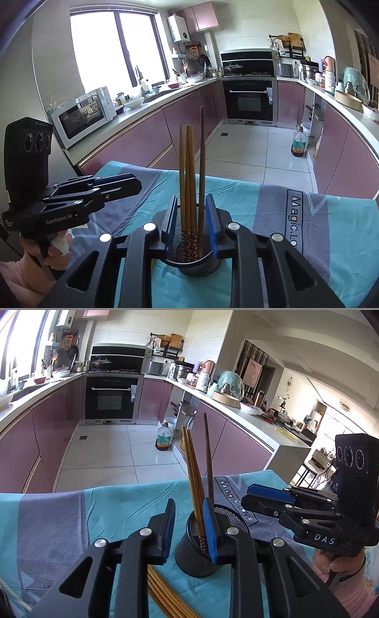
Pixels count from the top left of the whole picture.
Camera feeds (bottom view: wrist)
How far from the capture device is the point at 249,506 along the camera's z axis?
13.5 cm

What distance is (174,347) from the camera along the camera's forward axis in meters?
2.04

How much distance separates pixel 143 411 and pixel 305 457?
2.12 metres

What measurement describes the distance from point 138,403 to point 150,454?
0.89 meters

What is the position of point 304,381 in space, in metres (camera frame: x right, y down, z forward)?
(3.944, -2.821, 3.479)

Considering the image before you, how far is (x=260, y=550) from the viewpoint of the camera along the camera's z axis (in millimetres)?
62

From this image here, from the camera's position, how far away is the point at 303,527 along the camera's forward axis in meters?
0.09

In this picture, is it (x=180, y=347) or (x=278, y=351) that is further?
(x=278, y=351)

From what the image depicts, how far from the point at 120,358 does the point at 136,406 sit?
87.2 centimetres

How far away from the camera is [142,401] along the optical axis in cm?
201.4

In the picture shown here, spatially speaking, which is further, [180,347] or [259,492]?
[180,347]

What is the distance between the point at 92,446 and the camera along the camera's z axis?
150.2 centimetres

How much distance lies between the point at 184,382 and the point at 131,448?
39.42 inches

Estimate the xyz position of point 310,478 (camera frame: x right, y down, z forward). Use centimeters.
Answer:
(245.7, 29.3, 235.8)

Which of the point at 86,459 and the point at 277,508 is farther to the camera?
the point at 86,459

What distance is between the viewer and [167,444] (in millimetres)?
1792

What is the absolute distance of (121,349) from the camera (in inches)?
65.46
